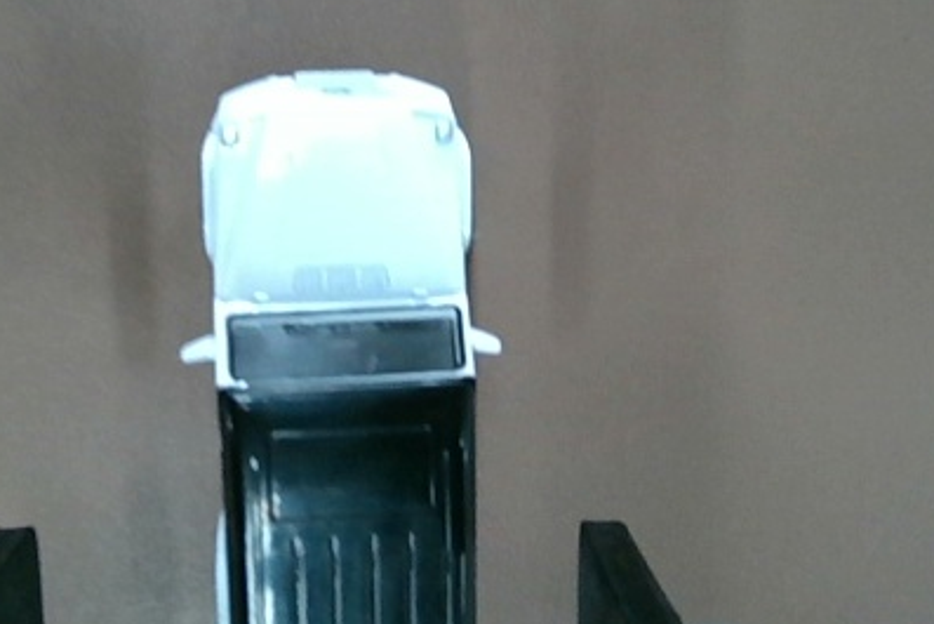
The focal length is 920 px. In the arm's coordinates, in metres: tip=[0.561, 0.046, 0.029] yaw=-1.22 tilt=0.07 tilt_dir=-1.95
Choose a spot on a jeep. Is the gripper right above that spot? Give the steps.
Jeep: at (337, 425)
Where the gripper would land: (314, 543)
Gap right in the image ≈ 0.005 m
Gap up in the image ≈ 0.026 m
Image right, in the arm's axes = (cos(yaw), sin(yaw)) = (cos(-1.22), sin(-1.22)) = (0.344, -0.939)
Image up, in the arm's axes = (-sin(yaw), cos(yaw)) = (0.939, 0.344)
Move = gap right × image right + gap up × image up = 0.005 × (0.344, -0.939) + 0.026 × (0.939, 0.344) = (0.026, 0.004) m
New position = tip + move = (0.561, 0.046) + (0.026, 0.004) = (0.587, 0.050) m
Distance to move = √(0.026² + 0.004²) = 0.026 m
Lined up (within 0.02 m)? 0.026 ≥ 0.02, so no
